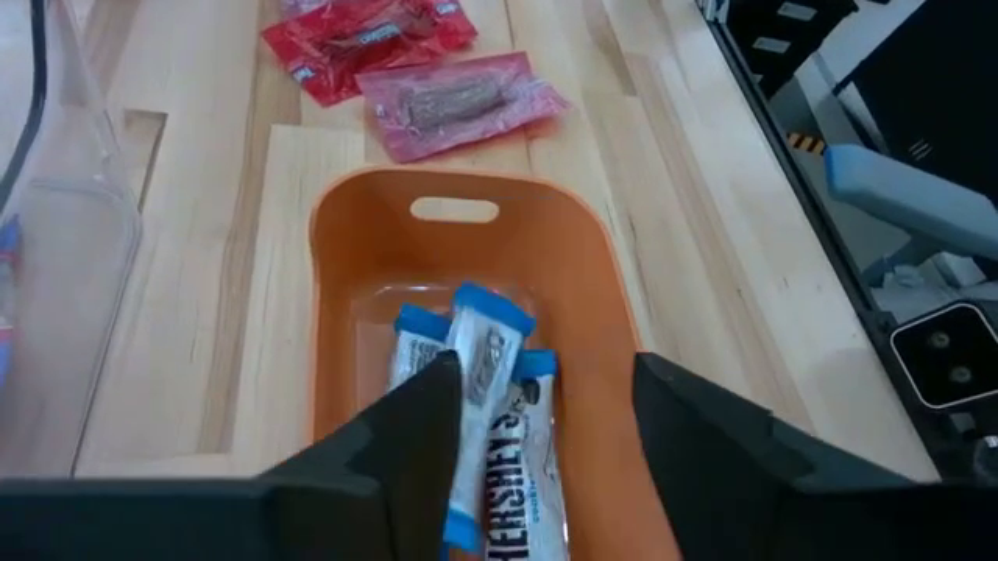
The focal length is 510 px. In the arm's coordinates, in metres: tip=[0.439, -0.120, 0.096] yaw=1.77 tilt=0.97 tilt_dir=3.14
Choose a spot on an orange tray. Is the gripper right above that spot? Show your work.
Orange tray: at (393, 257)
Spot straight below the gripper: (472, 461)
Offset right in the image ≈ -0.036 m
Offset up in the image ≈ 0.077 m
Image right, in the arm's axes = (cos(yaw), sin(yaw)) = (cos(1.77), sin(1.77)) = (-0.198, 0.980)
Image up, in the arm's axes = (-sin(yaw), cos(yaw)) = (-0.980, -0.198)
Move = offset right · image right + offset up · image up = -0.036 · (-0.198, 0.980) + 0.077 · (-0.980, -0.198) = (-0.068, -0.051) m
Target = tip + move = (0.439, -0.120) + (-0.068, -0.051) = (0.371, -0.171) m
Distance to move = √((-0.068)² + (-0.051)²) = 0.085 m
Lined up (within 0.02 m)? 0.085 ≥ 0.02, so no
